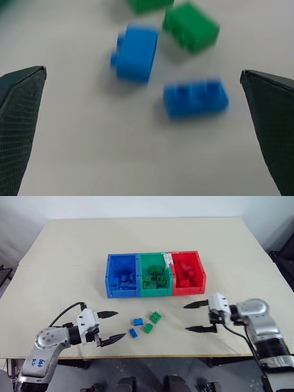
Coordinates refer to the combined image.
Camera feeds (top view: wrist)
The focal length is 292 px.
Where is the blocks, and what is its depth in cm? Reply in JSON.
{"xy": [135, 52], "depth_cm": 17.2}
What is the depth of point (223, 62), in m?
0.169
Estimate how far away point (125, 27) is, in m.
0.197
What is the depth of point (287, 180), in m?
0.074
